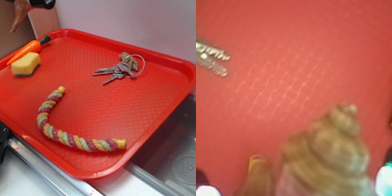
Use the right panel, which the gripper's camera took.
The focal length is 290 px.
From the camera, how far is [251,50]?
23.5 centimetres

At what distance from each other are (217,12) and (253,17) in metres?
0.029

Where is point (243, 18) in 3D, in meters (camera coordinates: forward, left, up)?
(0.237, 0.041, 0.065)

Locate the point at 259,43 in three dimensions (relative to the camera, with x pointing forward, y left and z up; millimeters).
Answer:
(236, 28, 44)

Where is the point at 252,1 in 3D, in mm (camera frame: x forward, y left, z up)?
(239, 35, 80)

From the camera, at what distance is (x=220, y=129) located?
22.9 centimetres

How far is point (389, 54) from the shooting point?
24.2cm

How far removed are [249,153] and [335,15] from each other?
13.2 cm

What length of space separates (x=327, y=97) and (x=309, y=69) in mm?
26

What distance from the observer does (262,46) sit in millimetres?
236

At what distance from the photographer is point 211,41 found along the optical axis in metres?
0.234

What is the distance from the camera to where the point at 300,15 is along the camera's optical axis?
0.240 m

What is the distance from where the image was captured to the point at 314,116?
233 millimetres

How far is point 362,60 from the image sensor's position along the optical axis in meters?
0.240

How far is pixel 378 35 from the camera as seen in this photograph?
9.54 inches
